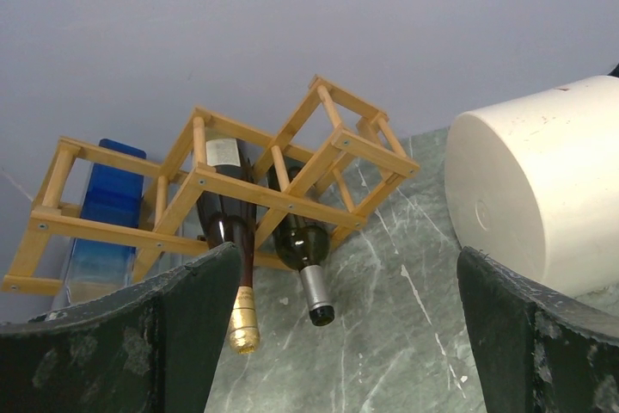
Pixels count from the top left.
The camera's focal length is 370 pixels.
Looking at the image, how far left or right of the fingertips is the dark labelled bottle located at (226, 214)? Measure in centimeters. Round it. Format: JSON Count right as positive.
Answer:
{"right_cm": -16}
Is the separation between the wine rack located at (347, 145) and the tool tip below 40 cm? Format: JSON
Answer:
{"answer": true}
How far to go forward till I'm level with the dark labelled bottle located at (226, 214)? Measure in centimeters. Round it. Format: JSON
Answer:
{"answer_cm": 19}
